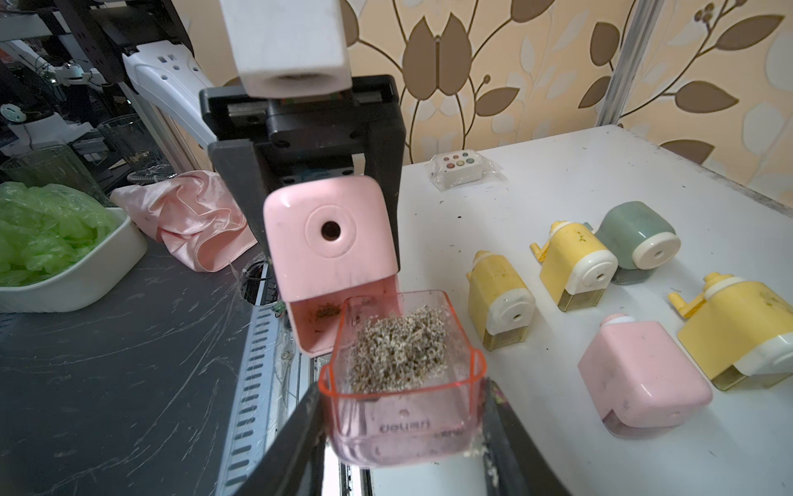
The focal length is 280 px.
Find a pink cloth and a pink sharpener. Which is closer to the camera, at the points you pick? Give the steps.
Pink cloth: pixel (186, 212), depth ≈ 47.9 cm
Pink sharpener: pixel (648, 388), depth ≈ 21.1 cm
Compare the depths: 21.1 < 47.9
Closer: pink sharpener
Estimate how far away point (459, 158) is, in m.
0.56
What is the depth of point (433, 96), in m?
0.62
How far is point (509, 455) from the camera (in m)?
0.07
